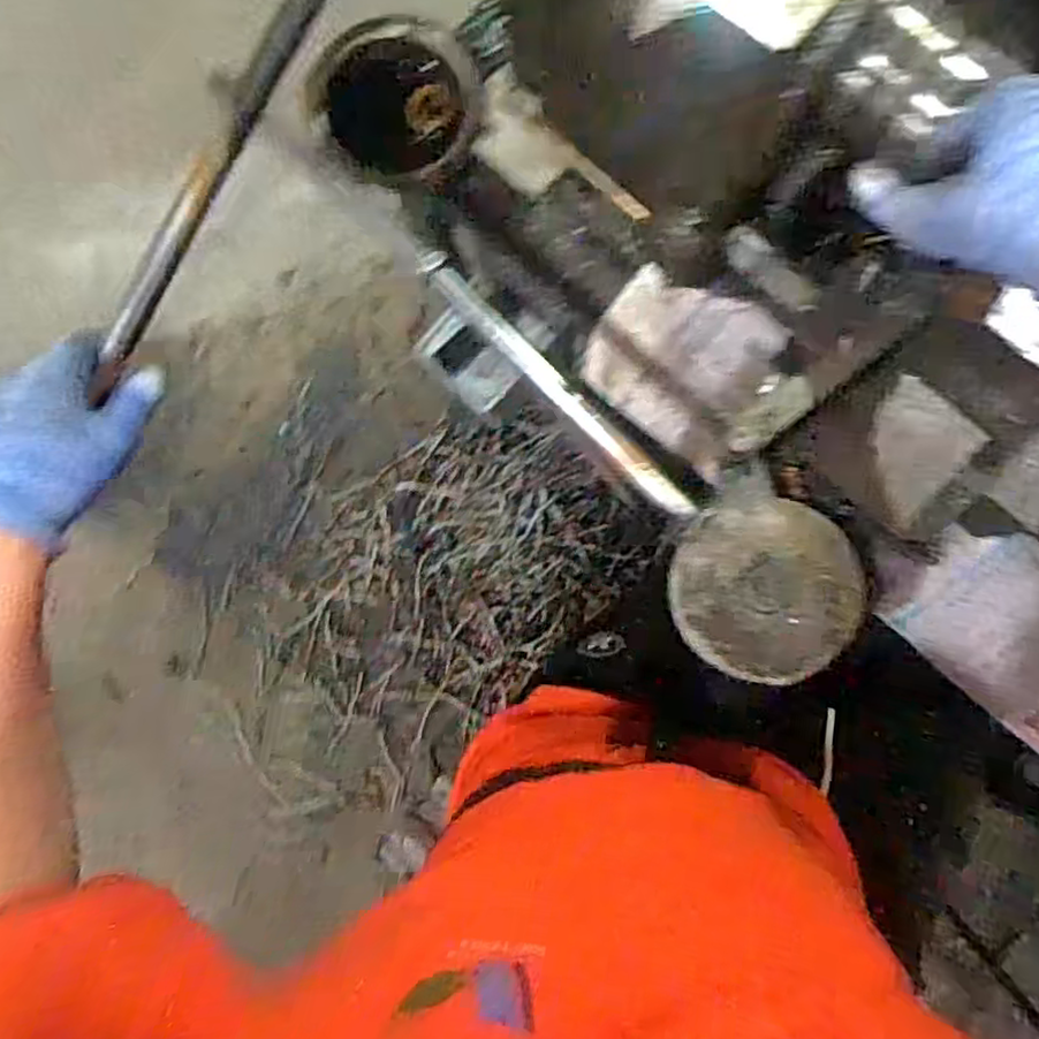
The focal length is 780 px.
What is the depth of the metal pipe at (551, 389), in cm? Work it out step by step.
Edges: (420, 255), (685, 519)
Actual size ≈ 21.7 cm
Size in pixels = √((685 − 420)² + (519 − 255)²) = 374 px
Distance = focal length × actual size ÷ size in pixels = 780 × 21.7 ÷ 374 = 45.3 cm
